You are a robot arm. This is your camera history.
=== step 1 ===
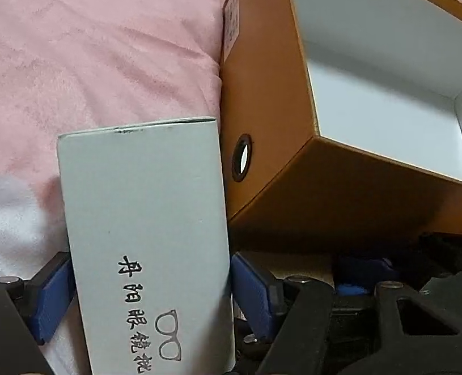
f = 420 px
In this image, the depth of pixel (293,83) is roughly 190 millimeters.
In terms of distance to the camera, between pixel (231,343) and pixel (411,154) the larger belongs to pixel (411,154).
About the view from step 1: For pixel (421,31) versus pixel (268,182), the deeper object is pixel (421,31).
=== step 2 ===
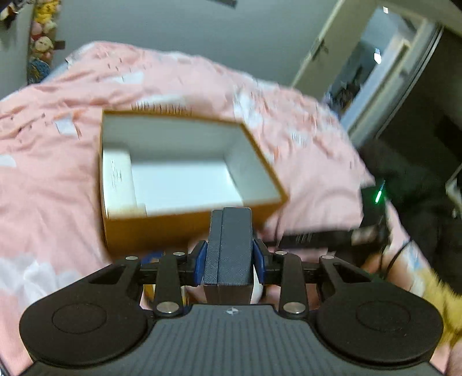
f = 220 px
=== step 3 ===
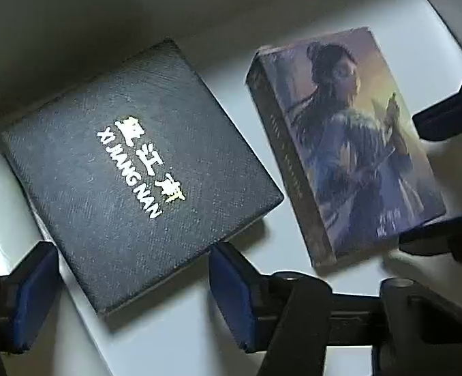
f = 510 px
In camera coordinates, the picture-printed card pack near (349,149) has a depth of 196 millimeters.
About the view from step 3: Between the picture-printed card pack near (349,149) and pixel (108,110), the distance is 94 millimeters.
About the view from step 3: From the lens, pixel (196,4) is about 198 millimeters away.
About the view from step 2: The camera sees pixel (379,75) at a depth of 2487 millimeters.
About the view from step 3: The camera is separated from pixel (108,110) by 173 millimeters.
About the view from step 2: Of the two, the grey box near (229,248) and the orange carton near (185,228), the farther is the orange carton.
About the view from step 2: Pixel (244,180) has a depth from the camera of 473 millimeters.
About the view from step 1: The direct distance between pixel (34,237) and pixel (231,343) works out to 82 millimeters.
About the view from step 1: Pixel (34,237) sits 145 millimeters from the camera.
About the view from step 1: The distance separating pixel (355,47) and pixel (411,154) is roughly 116 millimeters.
